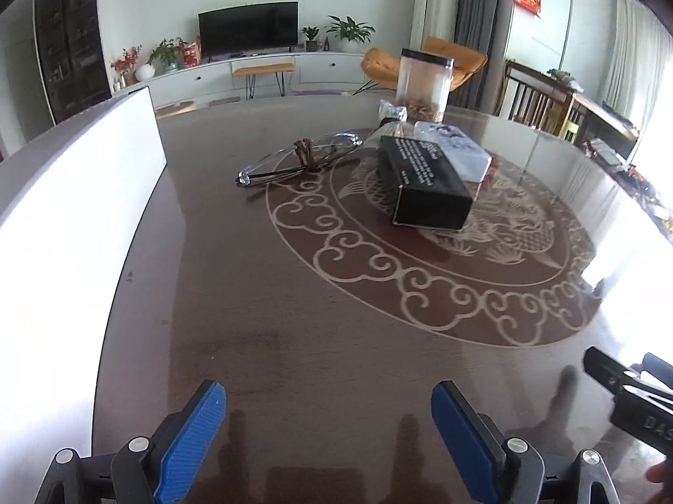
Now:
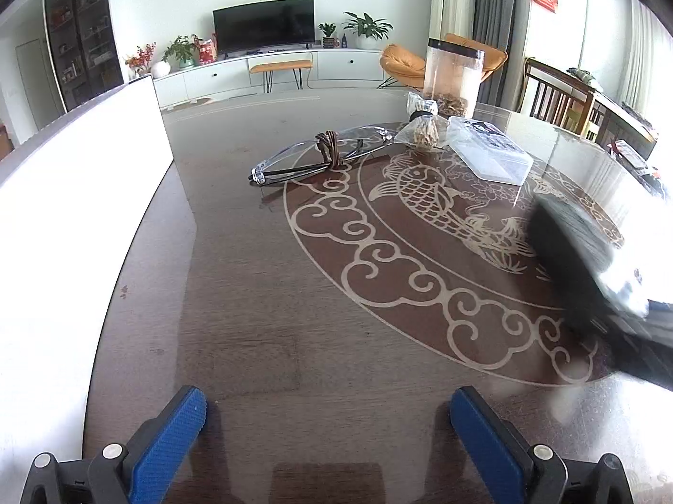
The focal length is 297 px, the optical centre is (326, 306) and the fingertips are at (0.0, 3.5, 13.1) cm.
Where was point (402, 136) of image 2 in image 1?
[371, 141]
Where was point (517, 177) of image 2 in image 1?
[477, 174]
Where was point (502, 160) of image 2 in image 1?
[462, 160]
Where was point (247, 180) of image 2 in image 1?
[234, 182]
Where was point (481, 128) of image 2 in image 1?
[444, 132]
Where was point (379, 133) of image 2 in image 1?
[350, 139]
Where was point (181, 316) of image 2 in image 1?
[177, 305]
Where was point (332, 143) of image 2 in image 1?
[308, 149]
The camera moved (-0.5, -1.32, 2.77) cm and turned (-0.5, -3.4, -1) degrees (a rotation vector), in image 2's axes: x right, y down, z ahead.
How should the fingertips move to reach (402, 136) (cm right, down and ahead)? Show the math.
In image 1: (371, 141)
Lens distortion: too large to triangulate
Depth ≈ 21.7 cm
Right of the camera ≈ 6.5 cm
Down from the camera ≈ -14.5 cm
From the fingertips = (right, down, depth) − fingertips = (6.5, -14.5, 21.7) − (0.0, 3.5, 13.1) = (6.5, -18.0, 8.6) cm
Would closing now pinch that exact spot? no
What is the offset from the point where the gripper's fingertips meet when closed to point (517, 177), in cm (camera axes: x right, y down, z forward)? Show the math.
In image 1: (477, 174)
Lens distortion: too large to triangulate
Depth ≈ 19.7 cm
Right of the camera ≈ 16.4 cm
Down from the camera ≈ -11.1 cm
From the fingertips = (right, down, depth) − fingertips = (16.4, -11.1, 19.7) − (0.0, 3.5, 13.1) = (16.4, -14.6, 6.6) cm
Would closing now pinch that exact spot? no
